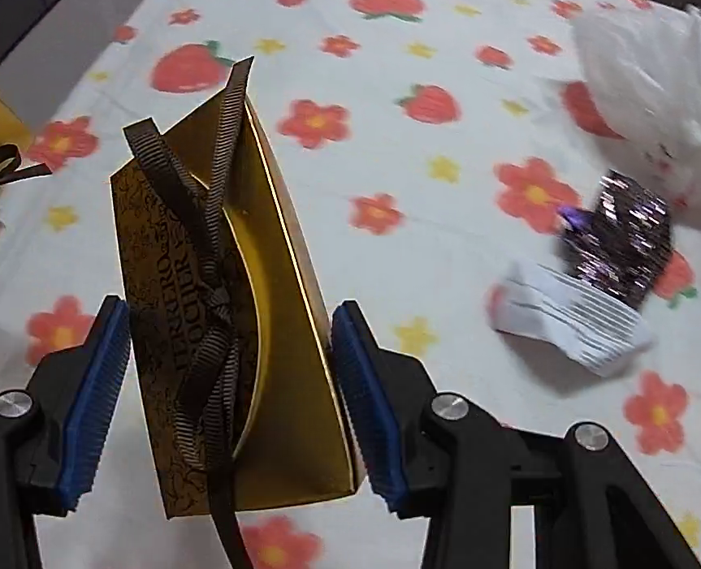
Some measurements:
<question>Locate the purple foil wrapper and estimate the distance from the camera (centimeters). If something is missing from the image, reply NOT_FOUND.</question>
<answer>[618, 246], 28.6 cm</answer>
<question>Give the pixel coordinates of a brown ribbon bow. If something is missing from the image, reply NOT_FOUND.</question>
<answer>[208, 234]</answer>
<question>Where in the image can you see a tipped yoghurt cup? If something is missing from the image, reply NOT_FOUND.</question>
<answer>NOT_FOUND</answer>
